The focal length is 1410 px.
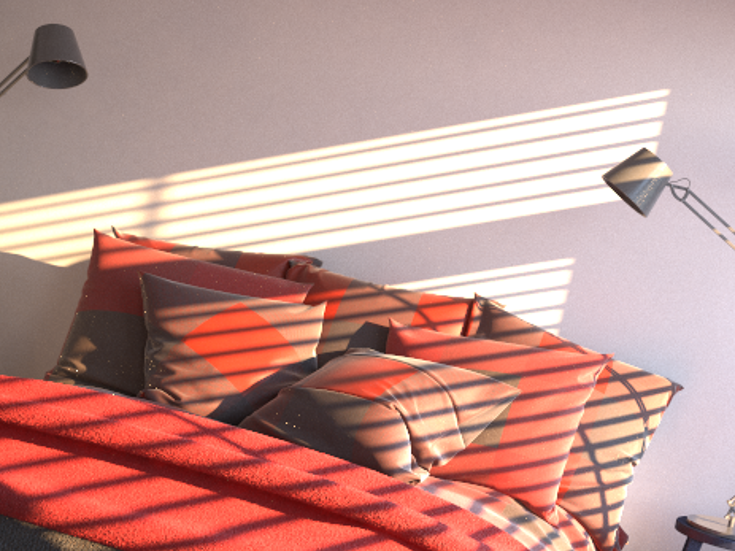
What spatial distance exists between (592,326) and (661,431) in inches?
17.3

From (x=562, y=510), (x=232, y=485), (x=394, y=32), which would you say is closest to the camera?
(x=232, y=485)

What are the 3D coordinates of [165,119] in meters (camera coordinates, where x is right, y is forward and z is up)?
(-0.74, 5.34, 0.57)

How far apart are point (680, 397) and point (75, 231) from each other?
92.0 inches

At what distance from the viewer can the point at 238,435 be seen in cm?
349

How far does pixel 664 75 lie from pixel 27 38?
239 cm

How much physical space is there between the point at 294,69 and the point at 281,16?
0.65 feet

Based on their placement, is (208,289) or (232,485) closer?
(232,485)

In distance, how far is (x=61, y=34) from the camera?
477cm

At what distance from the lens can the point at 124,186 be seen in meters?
5.38

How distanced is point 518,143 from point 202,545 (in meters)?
2.47

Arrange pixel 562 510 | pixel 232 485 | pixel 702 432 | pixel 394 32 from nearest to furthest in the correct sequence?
pixel 232 485, pixel 562 510, pixel 702 432, pixel 394 32

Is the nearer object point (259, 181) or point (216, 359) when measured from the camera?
point (216, 359)

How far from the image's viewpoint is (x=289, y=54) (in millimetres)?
5213

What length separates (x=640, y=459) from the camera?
4.55 m

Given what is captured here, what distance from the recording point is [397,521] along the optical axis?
3.01 m

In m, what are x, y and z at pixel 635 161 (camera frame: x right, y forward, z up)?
(0.83, 4.29, 0.35)

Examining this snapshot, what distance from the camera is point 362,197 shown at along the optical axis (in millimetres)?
5129

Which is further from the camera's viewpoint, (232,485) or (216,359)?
(216,359)

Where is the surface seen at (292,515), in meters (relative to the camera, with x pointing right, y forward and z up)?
(-0.16, 3.12, -0.53)

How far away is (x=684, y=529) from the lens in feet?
14.1

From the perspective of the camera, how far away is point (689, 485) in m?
4.79

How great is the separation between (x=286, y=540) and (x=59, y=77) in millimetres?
2426
